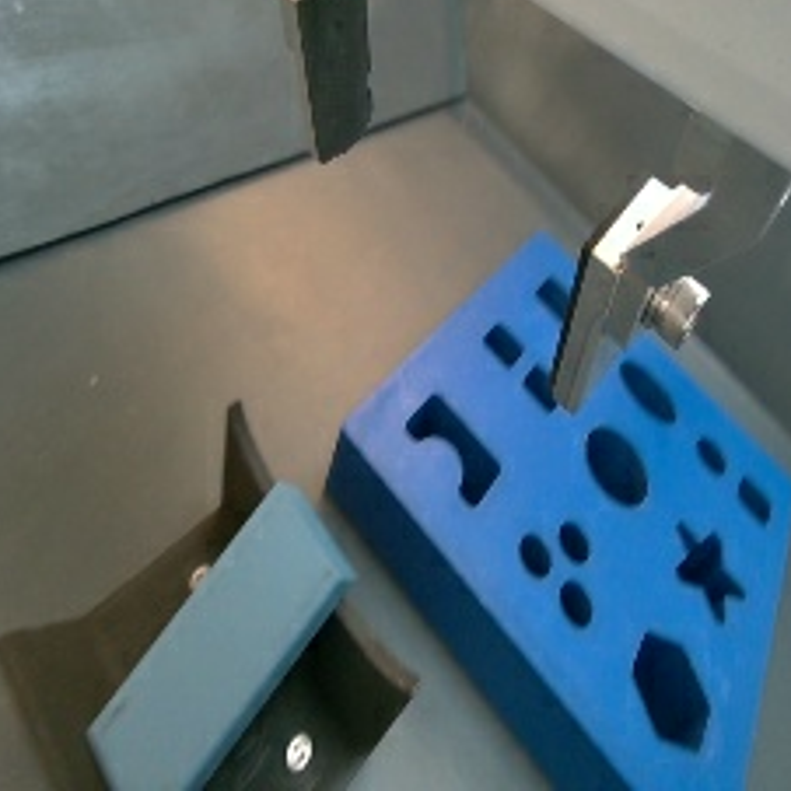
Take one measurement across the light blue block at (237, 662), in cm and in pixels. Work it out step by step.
Physical size ≈ 4.3 cm
Endpoints: (177, 618), (272, 689)
Size in the image = √((272 − 177)² + (689 − 618)²) = 119 px
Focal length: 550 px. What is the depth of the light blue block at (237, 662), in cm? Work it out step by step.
Distance from the camera = focal length × physical size / size in the image = 550 × 4.3 / 119 = 19.9 cm
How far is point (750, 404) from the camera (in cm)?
49.0
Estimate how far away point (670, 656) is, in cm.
28.6
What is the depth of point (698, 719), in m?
0.272
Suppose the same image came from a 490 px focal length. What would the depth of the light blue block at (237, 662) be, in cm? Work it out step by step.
Distance from the camera = focal length × physical size / size in the image = 490 × 4.3 / 119 = 17.7 cm
